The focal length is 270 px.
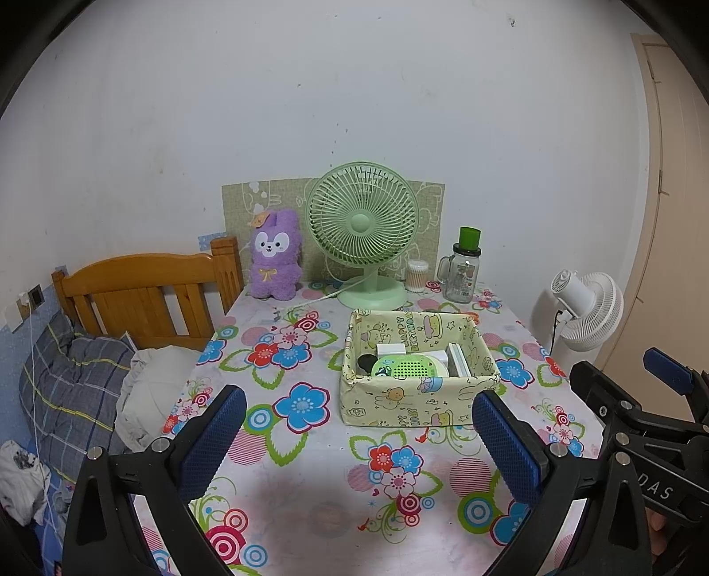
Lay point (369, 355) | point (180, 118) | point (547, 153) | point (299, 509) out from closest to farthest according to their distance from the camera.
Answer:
1. point (299, 509)
2. point (369, 355)
3. point (180, 118)
4. point (547, 153)

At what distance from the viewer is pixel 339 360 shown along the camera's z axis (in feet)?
1.539

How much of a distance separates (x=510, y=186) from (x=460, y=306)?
1.332 feet

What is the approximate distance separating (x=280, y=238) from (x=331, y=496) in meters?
0.551

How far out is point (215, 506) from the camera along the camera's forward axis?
0.223 meters

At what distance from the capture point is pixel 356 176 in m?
0.443

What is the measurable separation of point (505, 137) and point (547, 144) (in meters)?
0.174

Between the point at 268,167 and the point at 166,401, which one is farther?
the point at 268,167

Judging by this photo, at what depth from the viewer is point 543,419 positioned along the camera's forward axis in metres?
0.331

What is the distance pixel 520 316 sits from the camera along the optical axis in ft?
2.896

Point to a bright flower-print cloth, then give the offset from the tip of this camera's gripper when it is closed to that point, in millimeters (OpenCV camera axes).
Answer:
(306,448), offset (-65, 143, 183)

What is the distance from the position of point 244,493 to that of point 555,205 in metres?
1.062

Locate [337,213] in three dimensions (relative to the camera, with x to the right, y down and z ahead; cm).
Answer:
(-3.5, -17.6, 47.5)

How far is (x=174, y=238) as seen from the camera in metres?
0.651

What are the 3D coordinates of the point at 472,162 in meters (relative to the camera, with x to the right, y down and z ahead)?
(0.315, -0.401, 0.619)

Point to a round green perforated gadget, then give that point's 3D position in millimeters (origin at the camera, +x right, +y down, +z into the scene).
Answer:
(406, 367), at (67, 79, 366)

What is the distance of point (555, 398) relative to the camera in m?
0.366

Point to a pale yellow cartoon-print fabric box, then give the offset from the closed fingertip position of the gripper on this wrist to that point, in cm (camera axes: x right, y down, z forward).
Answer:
[412,406], offset (6.8, 8.3, 18.4)

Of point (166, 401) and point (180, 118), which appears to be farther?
point (180, 118)

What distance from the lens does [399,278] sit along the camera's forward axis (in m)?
0.774

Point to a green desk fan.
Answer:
(364, 231)
